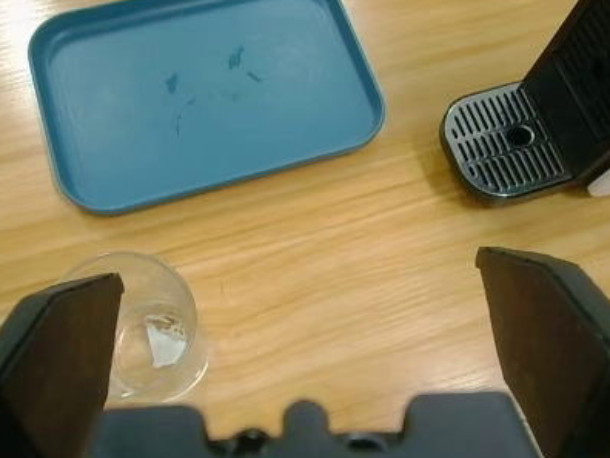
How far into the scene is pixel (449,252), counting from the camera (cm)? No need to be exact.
Approximately 33cm.

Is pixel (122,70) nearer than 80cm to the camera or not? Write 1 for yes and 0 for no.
1

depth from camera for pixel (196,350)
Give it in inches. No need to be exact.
That's 11in.

